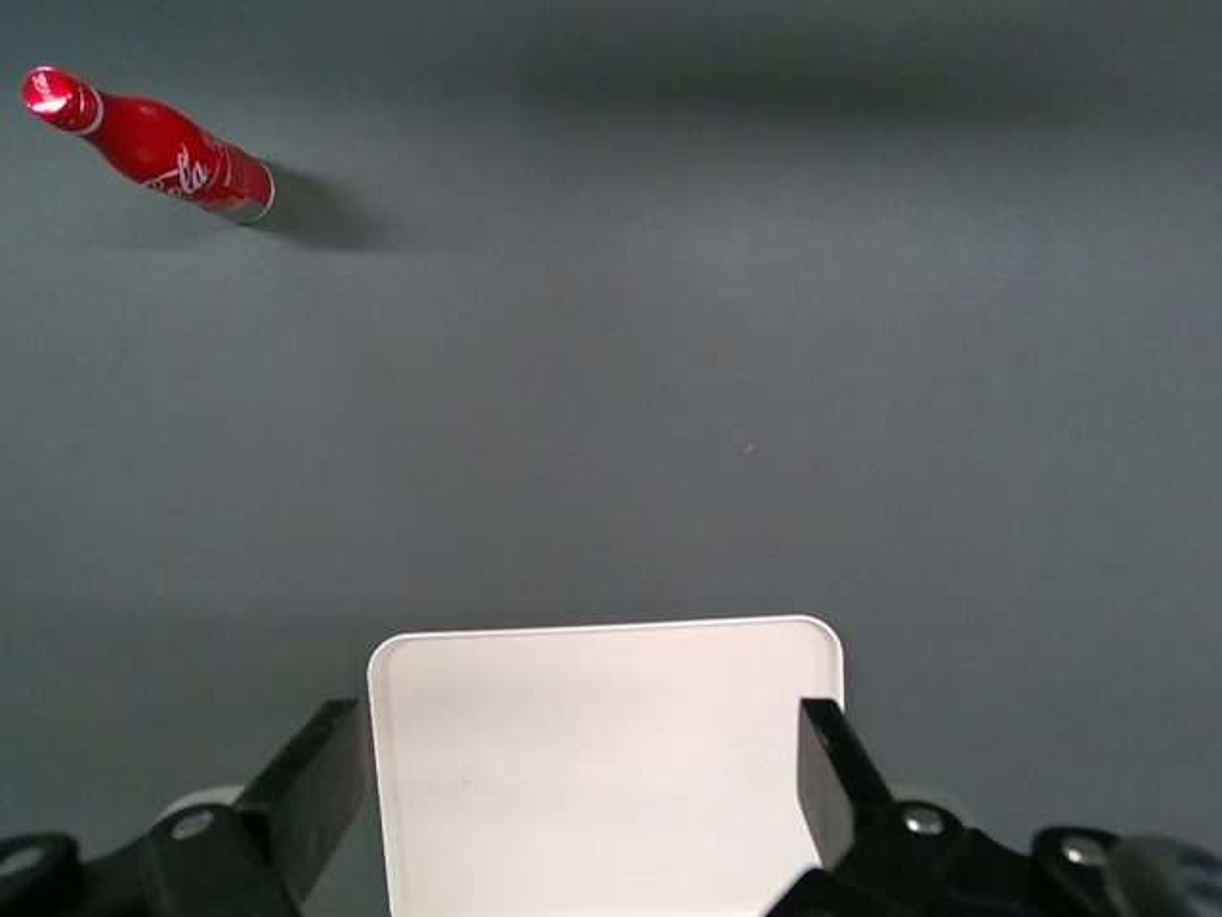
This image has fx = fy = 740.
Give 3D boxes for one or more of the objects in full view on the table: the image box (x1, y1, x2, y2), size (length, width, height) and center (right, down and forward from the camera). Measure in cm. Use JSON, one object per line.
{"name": "red bottle", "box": [23, 67, 275, 224], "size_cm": [5.8, 4.9, 16.7], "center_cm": [-28.1, -19.4, 47.5]}

